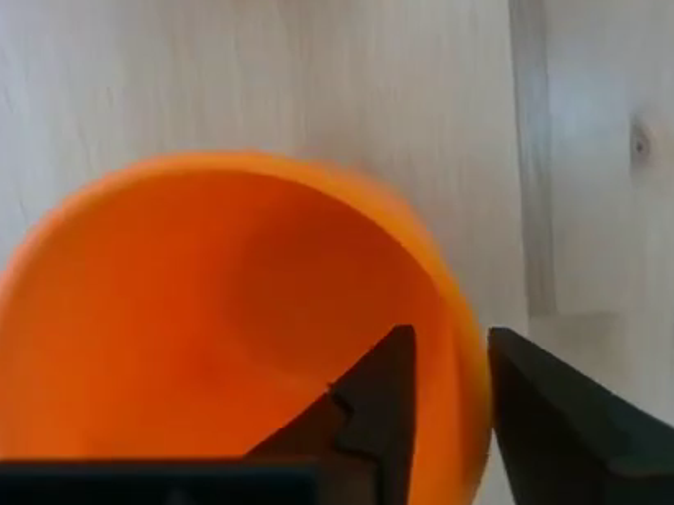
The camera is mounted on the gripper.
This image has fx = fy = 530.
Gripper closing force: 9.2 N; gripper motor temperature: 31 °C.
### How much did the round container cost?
I can't tell its price from the photo.

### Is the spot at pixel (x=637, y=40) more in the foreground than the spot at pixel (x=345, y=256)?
No

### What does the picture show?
A close, blurry view from above of a round orange container on pale wood, with dark gripper jaws on either side of its rim.

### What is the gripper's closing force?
The gripper's closing force is 9.2 N.

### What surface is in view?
It is a pale wooden surface with visible grain and a knot.

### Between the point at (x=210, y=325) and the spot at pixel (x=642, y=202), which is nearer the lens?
The point at (x=210, y=325)

